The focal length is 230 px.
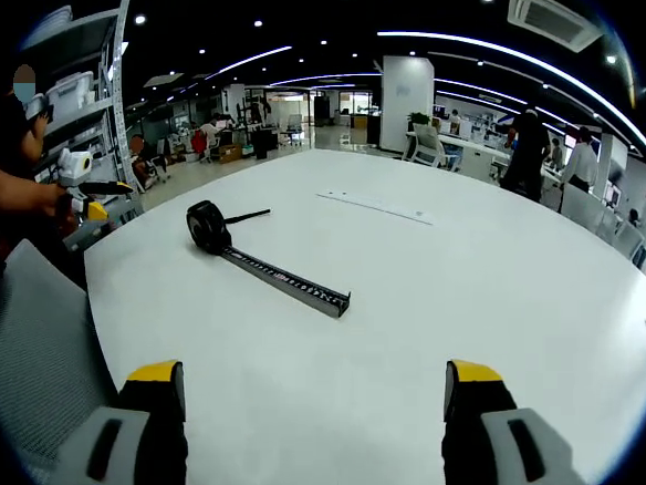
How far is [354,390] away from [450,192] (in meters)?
0.695

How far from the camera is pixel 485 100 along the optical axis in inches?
173.13

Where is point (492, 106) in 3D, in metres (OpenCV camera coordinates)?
(4.682, -3.810, 4.360)

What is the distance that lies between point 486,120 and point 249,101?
6.455 m

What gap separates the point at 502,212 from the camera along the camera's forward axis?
1.859 feet

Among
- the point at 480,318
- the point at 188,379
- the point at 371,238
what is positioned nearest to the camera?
the point at 188,379

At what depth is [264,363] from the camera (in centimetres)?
21.5

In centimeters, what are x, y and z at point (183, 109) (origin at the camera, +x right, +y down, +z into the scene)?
(-380.0, -375.1, 484.0)

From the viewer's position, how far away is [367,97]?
5299 millimetres

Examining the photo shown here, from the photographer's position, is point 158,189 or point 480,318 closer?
point 480,318

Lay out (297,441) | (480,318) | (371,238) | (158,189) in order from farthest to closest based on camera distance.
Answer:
(158,189) > (371,238) > (480,318) > (297,441)

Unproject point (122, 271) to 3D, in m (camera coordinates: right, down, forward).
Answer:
(-0.400, 0.052, 0.338)

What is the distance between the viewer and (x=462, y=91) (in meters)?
4.622

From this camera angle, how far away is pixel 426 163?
2.590 metres

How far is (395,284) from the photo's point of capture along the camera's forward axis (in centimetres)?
32.0

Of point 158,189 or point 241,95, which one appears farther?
point 241,95

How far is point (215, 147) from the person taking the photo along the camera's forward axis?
14.641 feet

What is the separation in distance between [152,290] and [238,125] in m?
5.604

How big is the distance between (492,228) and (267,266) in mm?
528

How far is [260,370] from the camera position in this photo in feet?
0.683

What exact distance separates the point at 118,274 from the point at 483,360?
2.020 feet

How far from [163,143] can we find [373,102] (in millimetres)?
5058

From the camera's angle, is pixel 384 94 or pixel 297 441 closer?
pixel 297 441
